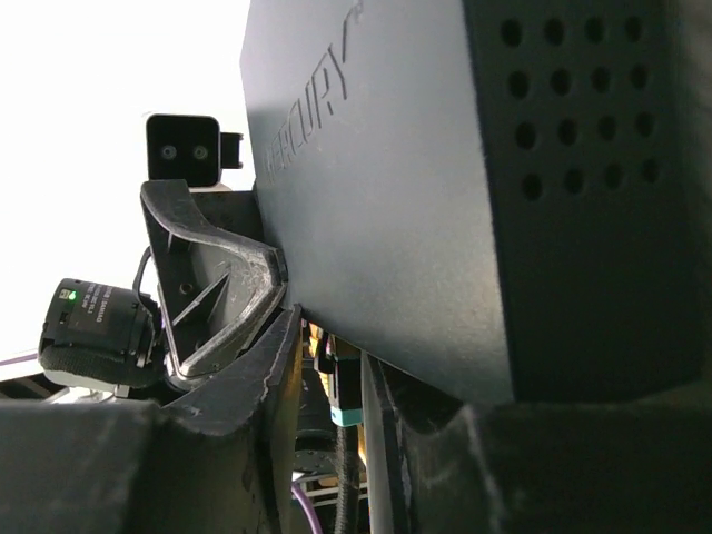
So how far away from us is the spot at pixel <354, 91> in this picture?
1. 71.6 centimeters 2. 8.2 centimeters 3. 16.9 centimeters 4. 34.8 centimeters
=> 2
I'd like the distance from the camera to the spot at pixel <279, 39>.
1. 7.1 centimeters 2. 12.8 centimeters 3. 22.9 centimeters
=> 2
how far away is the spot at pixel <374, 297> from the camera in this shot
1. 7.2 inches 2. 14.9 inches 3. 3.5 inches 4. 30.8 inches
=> 3
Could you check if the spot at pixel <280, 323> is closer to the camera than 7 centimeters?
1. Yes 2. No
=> 2
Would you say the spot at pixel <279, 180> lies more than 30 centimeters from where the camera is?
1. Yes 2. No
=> 2
